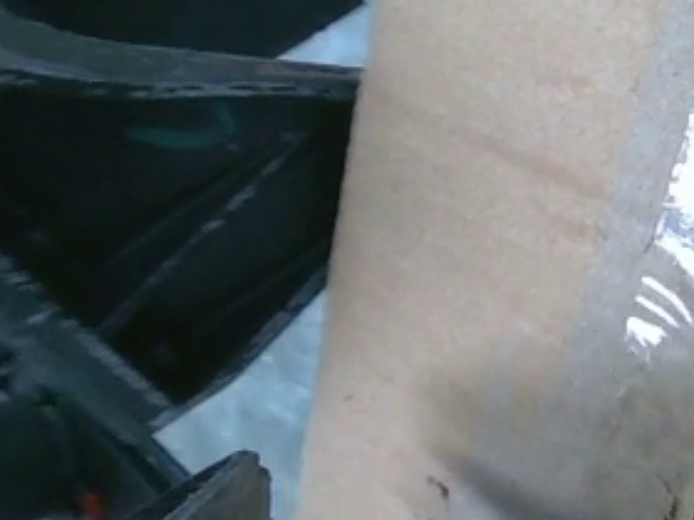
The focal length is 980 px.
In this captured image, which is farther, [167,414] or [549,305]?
[167,414]

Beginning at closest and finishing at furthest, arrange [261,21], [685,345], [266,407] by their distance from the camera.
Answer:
[685,345], [261,21], [266,407]

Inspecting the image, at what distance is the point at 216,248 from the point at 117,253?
0.64 inches

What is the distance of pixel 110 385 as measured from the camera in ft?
0.549

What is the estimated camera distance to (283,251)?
0.183 metres

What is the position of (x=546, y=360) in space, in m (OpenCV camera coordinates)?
(0.029, 0.015, 0.140)

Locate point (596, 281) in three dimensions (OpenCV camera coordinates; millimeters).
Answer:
(34, 3, 131)

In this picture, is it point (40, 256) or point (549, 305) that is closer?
point (549, 305)

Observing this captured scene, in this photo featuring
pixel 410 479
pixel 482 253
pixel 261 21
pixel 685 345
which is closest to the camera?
pixel 685 345

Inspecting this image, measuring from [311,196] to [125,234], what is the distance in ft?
0.106

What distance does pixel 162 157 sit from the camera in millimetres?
167

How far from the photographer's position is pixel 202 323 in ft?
0.596

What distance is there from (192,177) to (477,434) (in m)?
0.064

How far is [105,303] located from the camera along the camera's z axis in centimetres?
16.9

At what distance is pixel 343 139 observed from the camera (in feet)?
0.577

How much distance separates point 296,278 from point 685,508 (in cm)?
8.6

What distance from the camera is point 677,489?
0.126 m

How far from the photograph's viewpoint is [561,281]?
135 millimetres

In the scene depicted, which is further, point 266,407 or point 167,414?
point 266,407

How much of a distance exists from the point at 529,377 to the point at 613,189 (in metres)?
0.032

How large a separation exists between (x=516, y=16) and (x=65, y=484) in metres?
0.406

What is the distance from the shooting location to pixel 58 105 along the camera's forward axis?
15.7 cm

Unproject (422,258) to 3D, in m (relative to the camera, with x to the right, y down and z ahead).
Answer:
(0.012, 0.000, 0.155)
